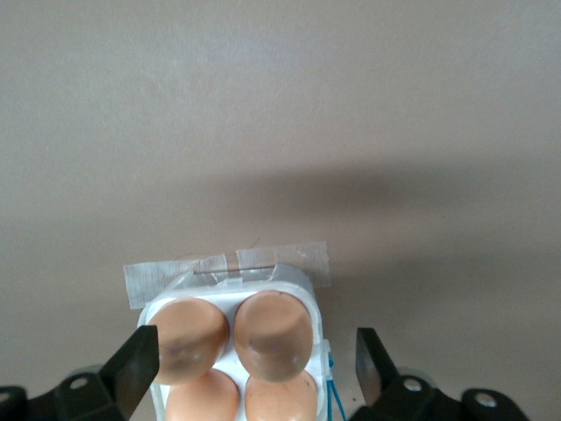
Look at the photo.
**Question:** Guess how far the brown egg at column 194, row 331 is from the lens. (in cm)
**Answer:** 18

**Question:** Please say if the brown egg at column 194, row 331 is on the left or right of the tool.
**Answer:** left

